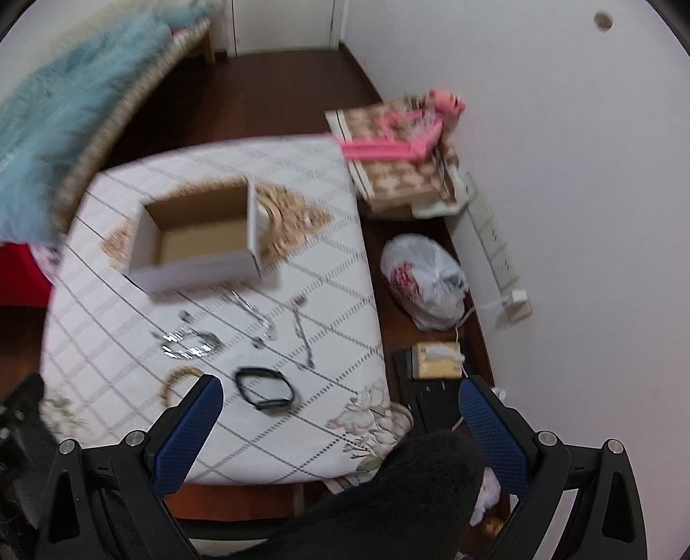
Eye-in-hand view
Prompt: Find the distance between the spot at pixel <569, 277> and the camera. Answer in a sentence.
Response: The scene depth at the spot at pixel <569, 277> is 434 mm.

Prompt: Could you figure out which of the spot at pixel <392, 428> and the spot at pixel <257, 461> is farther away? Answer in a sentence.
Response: Between the spot at pixel <392, 428> and the spot at pixel <257, 461>, the object deeper in the scene is the spot at pixel <392, 428>.

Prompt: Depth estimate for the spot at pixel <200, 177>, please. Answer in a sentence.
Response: Measured from the camera, the spot at pixel <200, 177> is 438 mm away.

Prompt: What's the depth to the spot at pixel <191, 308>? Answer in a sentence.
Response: The spot at pixel <191, 308> has a depth from the camera of 337 mm.

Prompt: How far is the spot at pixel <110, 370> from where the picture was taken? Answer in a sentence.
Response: The image puts the spot at pixel <110, 370> at a depth of 279 mm.

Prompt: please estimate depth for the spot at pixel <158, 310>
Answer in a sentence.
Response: The camera sees the spot at pixel <158, 310> at a depth of 329 mm.

